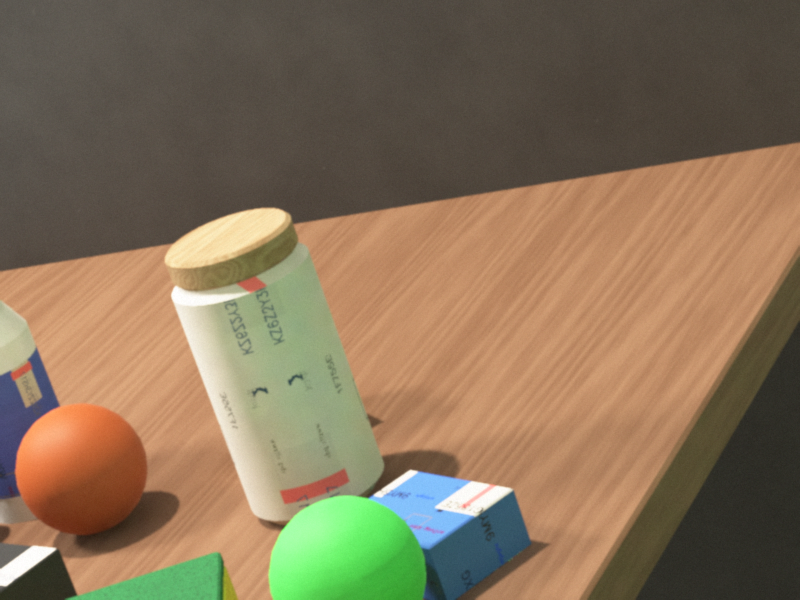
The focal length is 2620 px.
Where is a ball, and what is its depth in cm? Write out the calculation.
Location: (81, 469)
Opposite edges: (16, 469), (147, 469)
Apparent span = 147 − 16 = 131 px
Real span ≈ 6.5 cm
Depth = focal length × real span / apparent span = 2620 × 6.5 / 131 = 130.0 cm
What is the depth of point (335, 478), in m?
1.250
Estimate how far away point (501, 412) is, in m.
1.312
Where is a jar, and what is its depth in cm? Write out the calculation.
Location: (273, 363)
Opposite edges: (206, 388), (340, 341)
Apparent span = √((340 − 206)² + (388 − 341)²) = 142 px
Real span ≈ 6.8 cm
Depth = focal length × real span / apparent span = 2620 × 6.8 / 142 = 125.5 cm
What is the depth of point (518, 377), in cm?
134.8
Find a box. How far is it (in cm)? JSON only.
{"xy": [457, 528], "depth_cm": 113.4}
